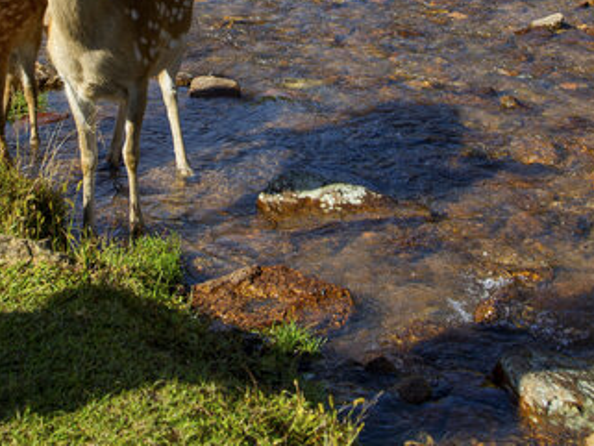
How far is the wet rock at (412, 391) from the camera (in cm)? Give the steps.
Endpoints: (395, 390), (433, 390)
Physical size ≈ 22.3 cm
Size in the image = 433 − 395 = 38 px
Focal length ≈ 850 px
Depth = focal length × physical size ÷ size in the image = 850 × 22.3 ÷ 38 = 498.8 cm
